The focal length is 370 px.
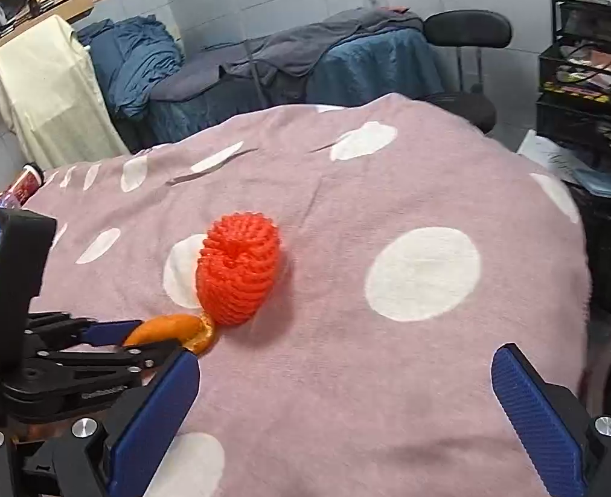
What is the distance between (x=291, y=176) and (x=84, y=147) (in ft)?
4.888

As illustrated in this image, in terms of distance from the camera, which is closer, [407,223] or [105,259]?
[407,223]

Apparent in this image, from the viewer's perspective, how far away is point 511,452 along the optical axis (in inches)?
4.91

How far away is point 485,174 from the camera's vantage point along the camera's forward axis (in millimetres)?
262

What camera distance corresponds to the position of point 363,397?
6.59 inches

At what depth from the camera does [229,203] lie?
34.8 cm

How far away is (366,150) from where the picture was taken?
1.050 feet

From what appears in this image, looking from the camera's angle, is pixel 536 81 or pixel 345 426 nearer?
pixel 345 426

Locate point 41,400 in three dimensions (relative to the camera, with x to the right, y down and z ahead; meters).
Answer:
(-0.131, 0.073, 0.136)

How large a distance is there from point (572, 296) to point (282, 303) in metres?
0.200

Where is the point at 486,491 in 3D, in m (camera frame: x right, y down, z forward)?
(0.070, 0.099, 0.113)

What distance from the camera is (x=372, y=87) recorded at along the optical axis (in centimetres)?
95.9

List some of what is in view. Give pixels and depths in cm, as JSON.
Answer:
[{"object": "peel", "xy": [169, 327], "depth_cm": 25.1}, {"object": "chair", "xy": [465, 33], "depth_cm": 95.9}]

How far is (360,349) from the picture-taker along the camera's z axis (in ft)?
0.633

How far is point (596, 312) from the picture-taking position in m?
0.802

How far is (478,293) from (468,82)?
1208 millimetres

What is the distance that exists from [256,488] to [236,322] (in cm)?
13.0

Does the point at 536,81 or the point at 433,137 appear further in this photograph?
the point at 536,81
